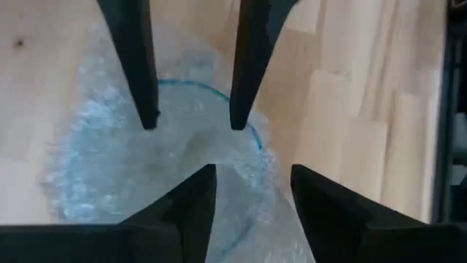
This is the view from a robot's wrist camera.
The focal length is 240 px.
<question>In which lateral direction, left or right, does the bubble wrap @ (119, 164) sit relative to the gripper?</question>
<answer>Left, I think.</answer>
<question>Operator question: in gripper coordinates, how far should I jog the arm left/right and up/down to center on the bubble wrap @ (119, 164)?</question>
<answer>It's 11.3 cm left and 4.1 cm down in the gripper's frame.</answer>
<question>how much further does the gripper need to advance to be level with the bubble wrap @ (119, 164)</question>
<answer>8.9 cm forward.</answer>
